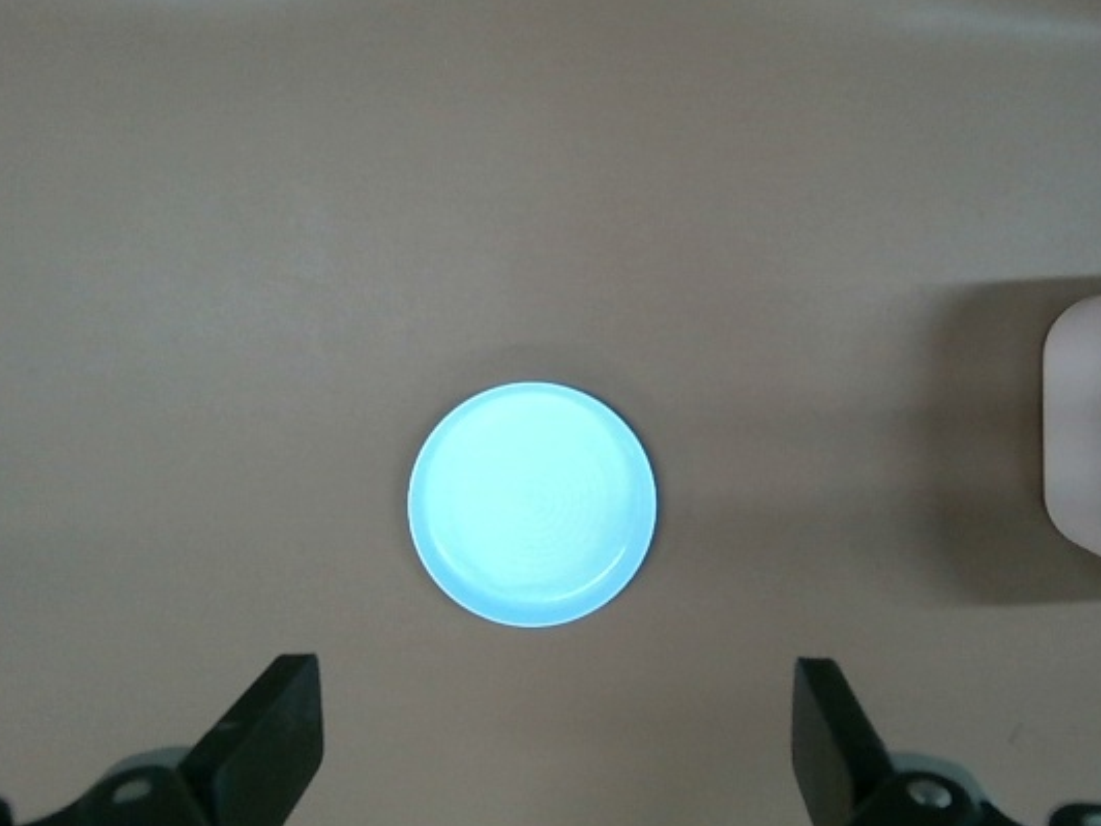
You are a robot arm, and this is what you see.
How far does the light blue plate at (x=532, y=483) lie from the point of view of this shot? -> Around 61.5 centimetres.
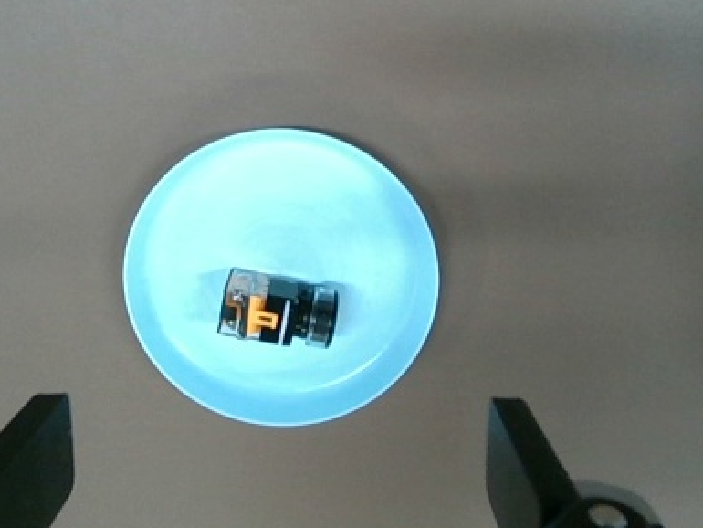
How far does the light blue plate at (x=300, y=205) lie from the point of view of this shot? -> Around 42.2 centimetres.
